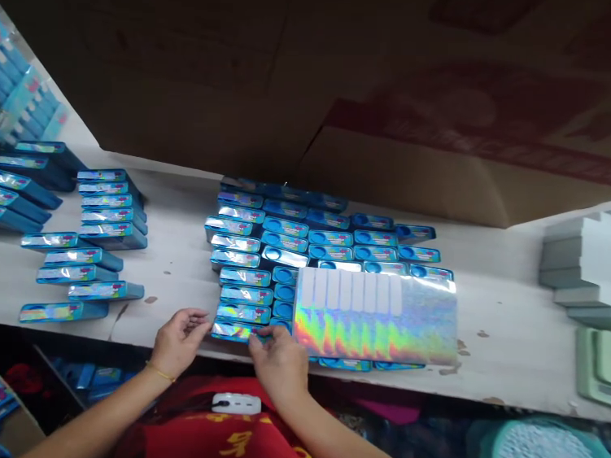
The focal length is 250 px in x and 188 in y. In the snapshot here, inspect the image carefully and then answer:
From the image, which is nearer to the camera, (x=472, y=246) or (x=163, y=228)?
(x=163, y=228)

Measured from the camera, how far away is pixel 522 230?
2.522 ft

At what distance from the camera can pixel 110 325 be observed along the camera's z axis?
14.28 inches

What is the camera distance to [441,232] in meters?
0.69

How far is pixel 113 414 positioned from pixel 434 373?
21.49 inches

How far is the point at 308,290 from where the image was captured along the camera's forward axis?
39.7 centimetres

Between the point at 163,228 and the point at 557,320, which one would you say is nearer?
the point at 163,228

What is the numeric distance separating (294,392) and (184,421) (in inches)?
5.29

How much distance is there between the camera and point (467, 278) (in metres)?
0.66

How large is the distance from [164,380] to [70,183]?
50.6 centimetres

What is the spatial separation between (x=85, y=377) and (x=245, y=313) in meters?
0.69

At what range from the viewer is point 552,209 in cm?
74.1

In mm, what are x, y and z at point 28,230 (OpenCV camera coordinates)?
(-506, 1, 360)

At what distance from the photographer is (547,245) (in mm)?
784

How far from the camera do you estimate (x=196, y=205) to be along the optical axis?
53.0 centimetres

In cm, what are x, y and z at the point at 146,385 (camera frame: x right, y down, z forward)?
(-18.0, 23.9, 23.9)

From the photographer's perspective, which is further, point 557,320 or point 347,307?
point 557,320

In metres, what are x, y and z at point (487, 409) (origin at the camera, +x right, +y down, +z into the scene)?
(0.516, 0.708, 0.845)

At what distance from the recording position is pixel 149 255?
1.450 feet

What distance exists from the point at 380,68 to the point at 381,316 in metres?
0.42

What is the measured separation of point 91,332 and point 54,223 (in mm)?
288
